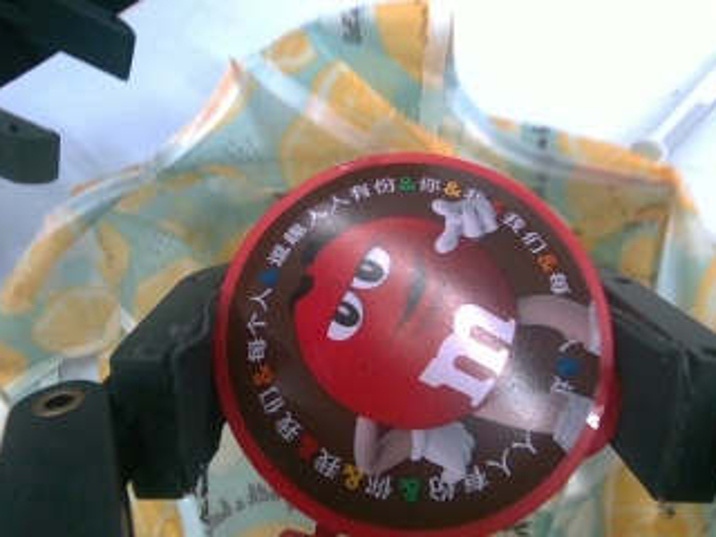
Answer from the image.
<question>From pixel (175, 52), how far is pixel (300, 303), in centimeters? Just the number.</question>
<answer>34.4</answer>
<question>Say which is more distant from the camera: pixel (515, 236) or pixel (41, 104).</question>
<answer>pixel (41, 104)</answer>
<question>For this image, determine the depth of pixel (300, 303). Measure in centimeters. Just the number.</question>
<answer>6.8</answer>
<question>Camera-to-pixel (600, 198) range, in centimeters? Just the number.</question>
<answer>15.3</answer>
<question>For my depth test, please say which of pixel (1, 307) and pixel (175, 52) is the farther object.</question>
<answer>pixel (175, 52)</answer>
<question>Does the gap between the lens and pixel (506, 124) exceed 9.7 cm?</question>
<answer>Yep</answer>
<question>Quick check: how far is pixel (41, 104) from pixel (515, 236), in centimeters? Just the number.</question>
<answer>38.2</answer>
